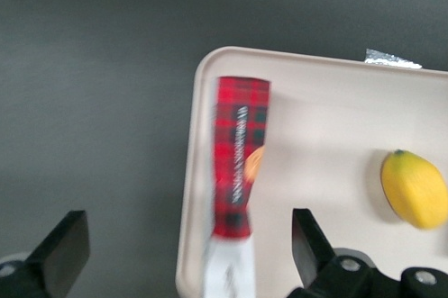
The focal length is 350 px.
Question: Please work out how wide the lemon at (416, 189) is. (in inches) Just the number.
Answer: 2.1

